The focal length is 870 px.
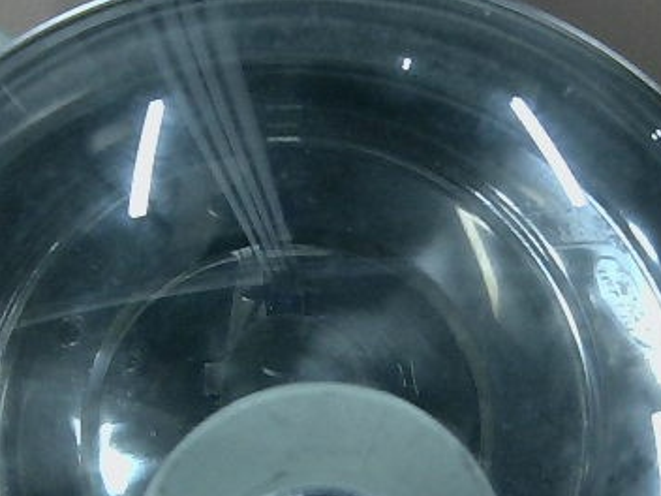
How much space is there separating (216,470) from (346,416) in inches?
0.97

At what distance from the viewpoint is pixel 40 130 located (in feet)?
0.65

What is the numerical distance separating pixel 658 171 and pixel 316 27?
0.08 meters

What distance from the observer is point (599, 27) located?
33.2 centimetres

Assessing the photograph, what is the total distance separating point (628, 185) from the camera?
7.71 inches

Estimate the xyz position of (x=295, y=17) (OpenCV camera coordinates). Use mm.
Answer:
(-8, -50, 192)

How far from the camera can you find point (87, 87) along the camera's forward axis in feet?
0.64

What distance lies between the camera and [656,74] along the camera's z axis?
334mm

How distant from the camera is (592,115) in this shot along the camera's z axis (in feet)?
0.63

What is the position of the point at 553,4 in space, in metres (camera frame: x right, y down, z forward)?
(0.084, -0.092, 0.331)

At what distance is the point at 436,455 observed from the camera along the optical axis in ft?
0.51

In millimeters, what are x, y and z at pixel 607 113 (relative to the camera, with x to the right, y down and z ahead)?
(60, -29, 190)

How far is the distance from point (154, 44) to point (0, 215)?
0.06 m

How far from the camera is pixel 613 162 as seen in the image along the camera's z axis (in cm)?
19.5

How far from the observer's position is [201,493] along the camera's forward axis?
0.15 m
